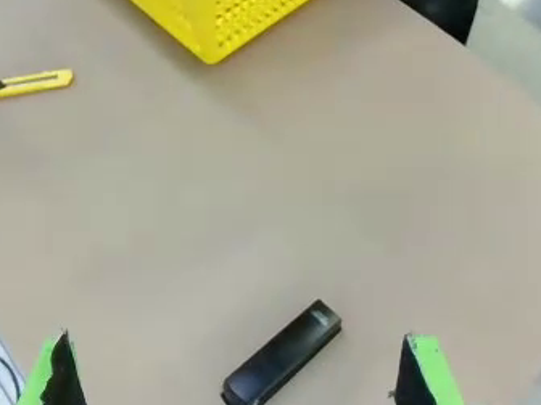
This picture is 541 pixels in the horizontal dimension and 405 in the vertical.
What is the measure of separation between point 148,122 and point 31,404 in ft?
1.766

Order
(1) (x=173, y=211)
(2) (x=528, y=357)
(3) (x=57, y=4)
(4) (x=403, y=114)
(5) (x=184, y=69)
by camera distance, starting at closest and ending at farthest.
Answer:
(2) (x=528, y=357)
(1) (x=173, y=211)
(4) (x=403, y=114)
(5) (x=184, y=69)
(3) (x=57, y=4)

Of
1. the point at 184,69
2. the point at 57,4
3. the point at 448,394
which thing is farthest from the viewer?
the point at 57,4

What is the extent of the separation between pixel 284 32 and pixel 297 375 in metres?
0.391

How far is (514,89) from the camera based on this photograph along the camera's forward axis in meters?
0.623

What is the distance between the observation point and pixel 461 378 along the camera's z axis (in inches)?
19.26

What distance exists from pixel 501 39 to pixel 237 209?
1584 millimetres

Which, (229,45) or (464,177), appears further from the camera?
(229,45)

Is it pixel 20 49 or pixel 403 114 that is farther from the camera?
pixel 20 49

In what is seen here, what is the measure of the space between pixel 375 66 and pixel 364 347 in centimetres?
31.5

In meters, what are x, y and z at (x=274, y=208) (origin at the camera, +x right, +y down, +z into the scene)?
(0.004, 0.006, 0.572)

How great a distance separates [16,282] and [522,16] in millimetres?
1885

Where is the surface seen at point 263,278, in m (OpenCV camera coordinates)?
(-0.006, 0.071, 0.540)

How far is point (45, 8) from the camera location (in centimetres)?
71.8

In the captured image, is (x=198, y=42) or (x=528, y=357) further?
(x=198, y=42)

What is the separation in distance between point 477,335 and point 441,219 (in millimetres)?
119

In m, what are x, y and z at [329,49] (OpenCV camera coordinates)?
(0.069, -0.176, 0.657)

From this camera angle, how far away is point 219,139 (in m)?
0.610

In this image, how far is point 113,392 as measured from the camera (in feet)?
1.628

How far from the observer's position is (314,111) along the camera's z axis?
2.032ft

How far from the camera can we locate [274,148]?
60.2 cm

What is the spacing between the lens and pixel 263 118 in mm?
618

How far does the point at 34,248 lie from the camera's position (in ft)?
1.843
